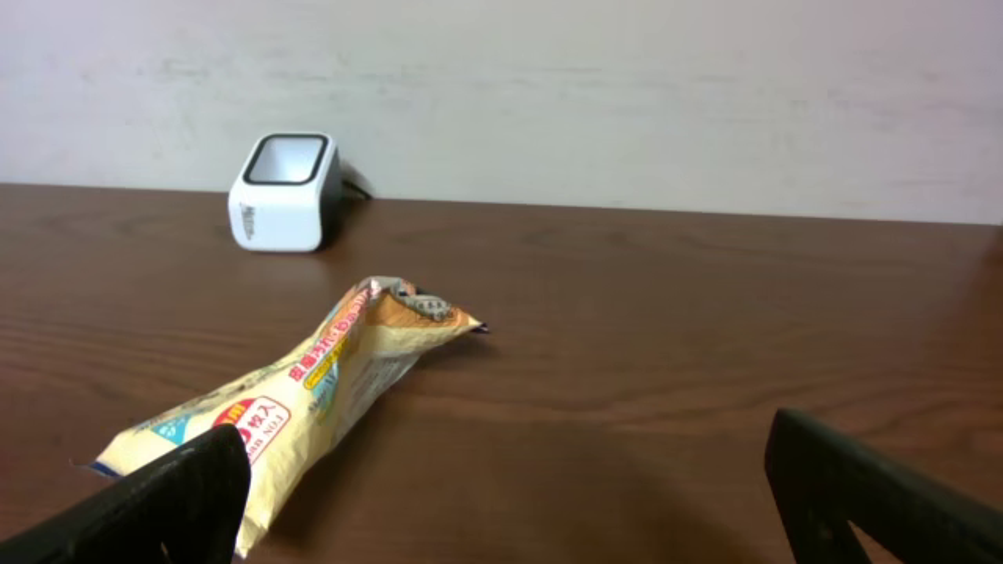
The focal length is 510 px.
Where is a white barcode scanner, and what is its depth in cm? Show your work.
Location: (287, 185)
Opposite edges: (231, 192), (340, 192)
Size in the image = 340 - 231 = 109 px
Physical size ≈ 10.5 cm
Depth = focal length × physical size / size in the image = 510 × 10.5 / 109 = 49.1 cm
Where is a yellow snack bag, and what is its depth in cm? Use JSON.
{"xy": [298, 401], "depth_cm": 23.6}
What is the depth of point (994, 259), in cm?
51.5
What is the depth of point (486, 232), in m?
0.543
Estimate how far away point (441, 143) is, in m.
0.581
